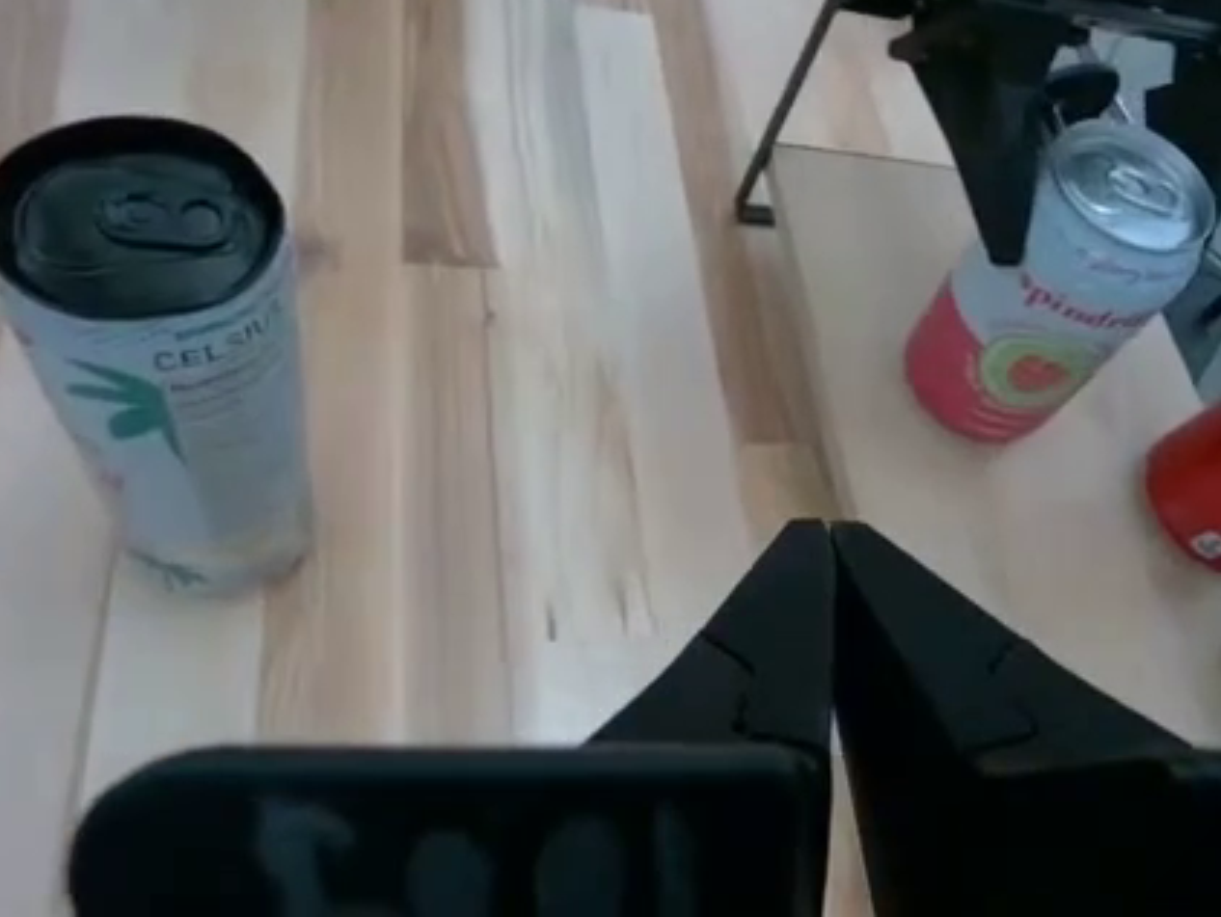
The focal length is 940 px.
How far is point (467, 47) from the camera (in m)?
0.46
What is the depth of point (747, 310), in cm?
43.8
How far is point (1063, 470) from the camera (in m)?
0.39
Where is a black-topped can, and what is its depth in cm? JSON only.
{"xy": [134, 235], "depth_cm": 18.8}
